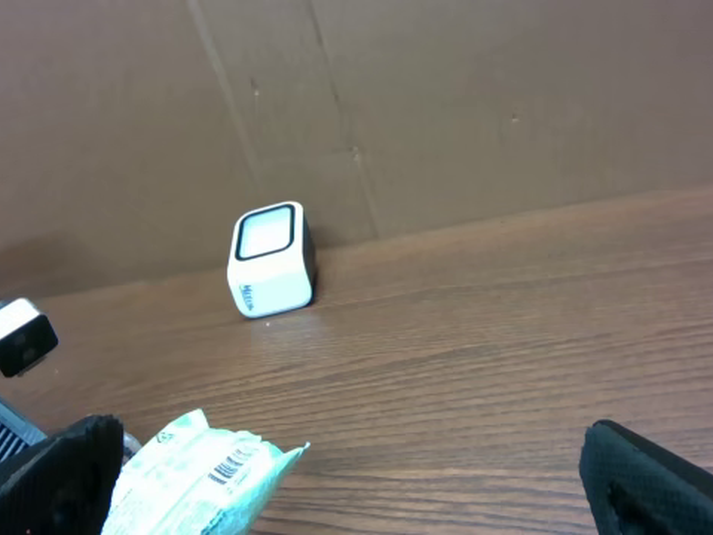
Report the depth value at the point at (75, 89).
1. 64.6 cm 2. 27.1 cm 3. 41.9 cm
1.
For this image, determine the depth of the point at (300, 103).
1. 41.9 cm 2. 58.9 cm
2.
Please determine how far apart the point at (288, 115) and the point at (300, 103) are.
2.2 cm
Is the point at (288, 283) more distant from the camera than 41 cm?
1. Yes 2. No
1.
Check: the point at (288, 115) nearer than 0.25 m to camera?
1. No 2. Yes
1.
